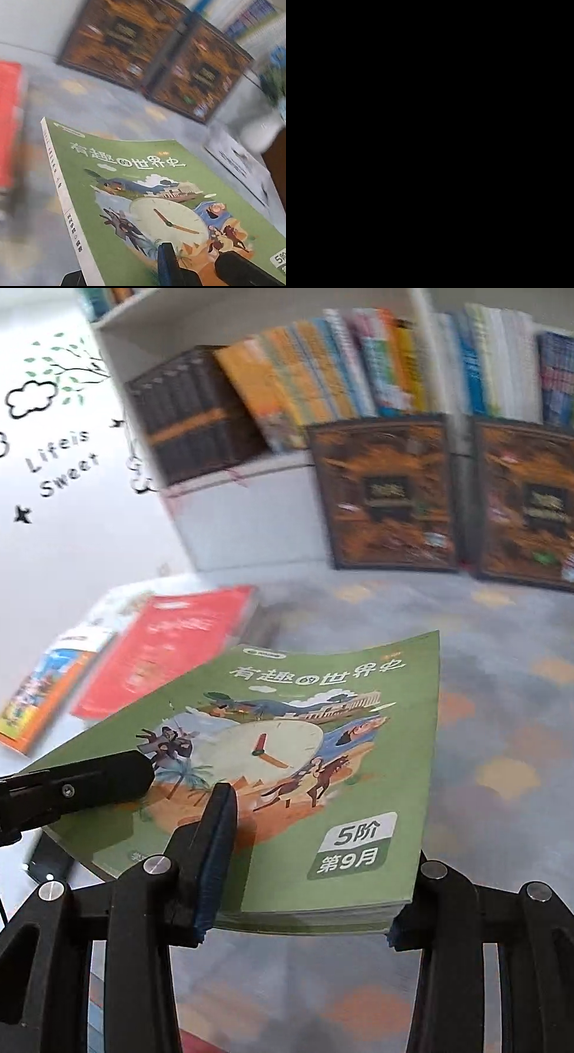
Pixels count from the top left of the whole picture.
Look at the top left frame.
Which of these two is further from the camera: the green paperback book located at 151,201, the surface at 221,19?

surface at 221,19

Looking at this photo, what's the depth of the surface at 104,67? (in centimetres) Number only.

51.5

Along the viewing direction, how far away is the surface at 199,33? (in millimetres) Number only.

496

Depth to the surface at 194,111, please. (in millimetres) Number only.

621

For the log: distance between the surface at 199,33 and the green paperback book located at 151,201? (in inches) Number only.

17.4

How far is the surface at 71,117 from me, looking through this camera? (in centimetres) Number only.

39.6

